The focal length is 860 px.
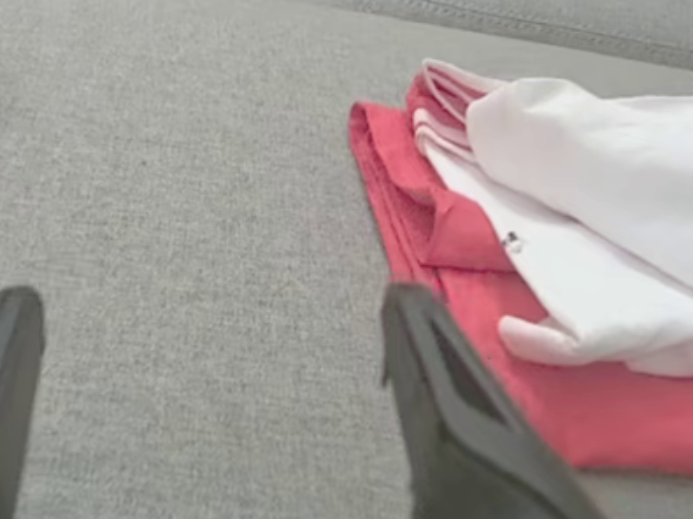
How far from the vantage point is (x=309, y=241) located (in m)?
0.24

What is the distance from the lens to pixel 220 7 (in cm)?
37.9

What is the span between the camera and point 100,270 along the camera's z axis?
207 mm

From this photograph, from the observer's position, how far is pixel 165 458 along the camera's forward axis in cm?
17.2

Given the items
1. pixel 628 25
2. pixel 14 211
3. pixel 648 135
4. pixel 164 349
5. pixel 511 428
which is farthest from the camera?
pixel 628 25

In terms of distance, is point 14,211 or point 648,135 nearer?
point 14,211

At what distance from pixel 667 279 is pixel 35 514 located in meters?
0.16

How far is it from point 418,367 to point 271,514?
0.285 ft

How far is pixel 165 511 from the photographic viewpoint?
16.3 cm

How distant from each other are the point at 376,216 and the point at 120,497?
0.385 ft

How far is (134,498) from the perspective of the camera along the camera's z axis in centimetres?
16.3

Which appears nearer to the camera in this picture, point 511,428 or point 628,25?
point 511,428

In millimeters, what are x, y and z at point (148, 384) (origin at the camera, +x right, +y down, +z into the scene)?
(-43, 27, 184)

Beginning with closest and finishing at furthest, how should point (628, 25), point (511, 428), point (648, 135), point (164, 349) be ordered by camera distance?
point (511, 428), point (164, 349), point (648, 135), point (628, 25)

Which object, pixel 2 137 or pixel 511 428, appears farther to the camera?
pixel 2 137

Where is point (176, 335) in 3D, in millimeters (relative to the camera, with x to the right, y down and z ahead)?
(-39, 18, 197)

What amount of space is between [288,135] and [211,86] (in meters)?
0.04

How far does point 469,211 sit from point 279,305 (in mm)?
54

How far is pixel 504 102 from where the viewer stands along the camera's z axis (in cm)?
24.8

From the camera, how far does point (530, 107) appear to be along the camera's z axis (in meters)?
0.25

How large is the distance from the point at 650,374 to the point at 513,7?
46.3 cm

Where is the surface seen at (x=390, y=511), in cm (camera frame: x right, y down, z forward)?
(0.8, 5.1, 17.8)

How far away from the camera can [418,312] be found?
10.2 cm
